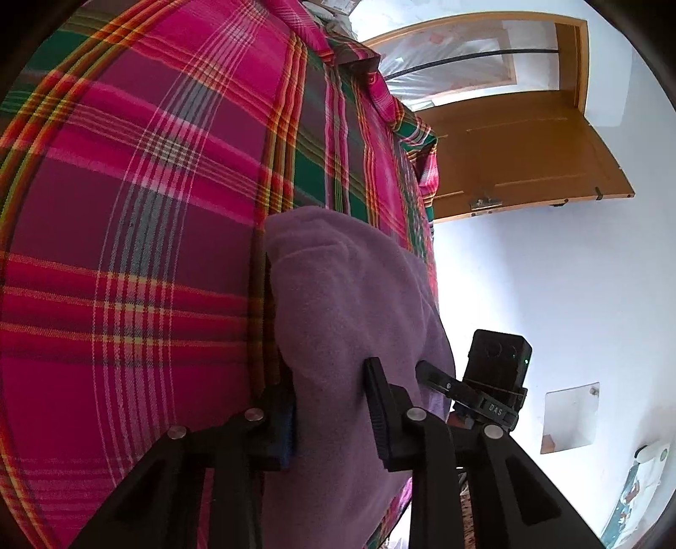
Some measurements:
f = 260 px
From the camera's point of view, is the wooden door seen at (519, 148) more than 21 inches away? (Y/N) Y
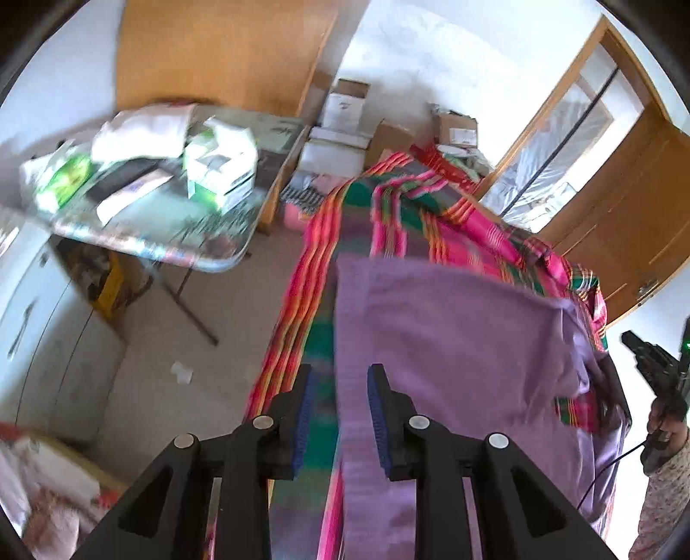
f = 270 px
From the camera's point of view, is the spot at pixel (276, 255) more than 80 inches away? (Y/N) N
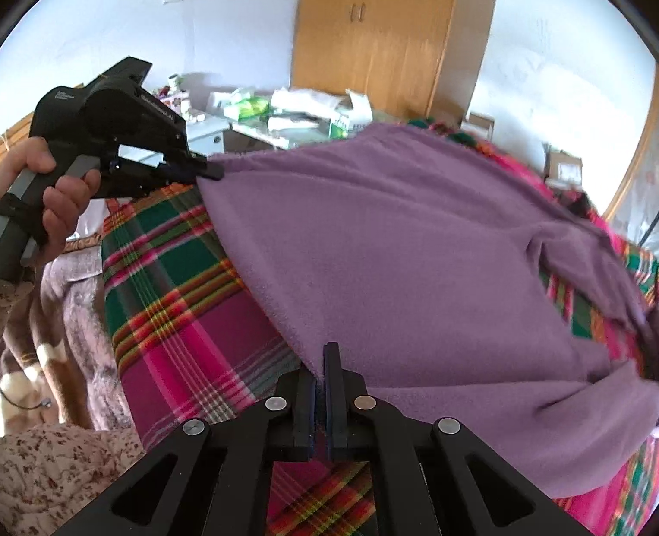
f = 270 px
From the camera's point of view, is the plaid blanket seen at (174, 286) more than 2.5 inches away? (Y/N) Y
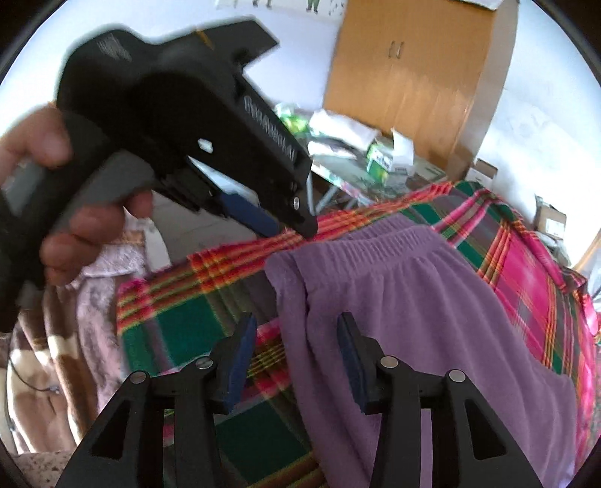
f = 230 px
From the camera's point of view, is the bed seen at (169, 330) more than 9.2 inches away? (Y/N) N
